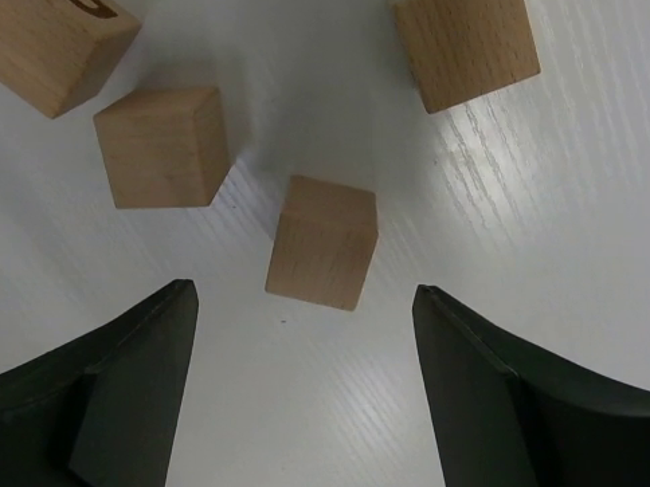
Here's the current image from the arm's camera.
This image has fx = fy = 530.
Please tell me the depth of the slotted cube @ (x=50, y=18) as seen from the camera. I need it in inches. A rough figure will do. About 5 in
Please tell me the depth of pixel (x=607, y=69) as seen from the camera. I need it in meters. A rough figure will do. About 0.16 m
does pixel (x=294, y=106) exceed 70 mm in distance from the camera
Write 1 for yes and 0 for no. 1
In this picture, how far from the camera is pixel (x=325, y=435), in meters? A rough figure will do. About 0.24 m
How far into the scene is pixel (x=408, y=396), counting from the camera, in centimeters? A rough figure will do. About 23 cm
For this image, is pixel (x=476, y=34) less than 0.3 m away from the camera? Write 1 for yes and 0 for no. 1
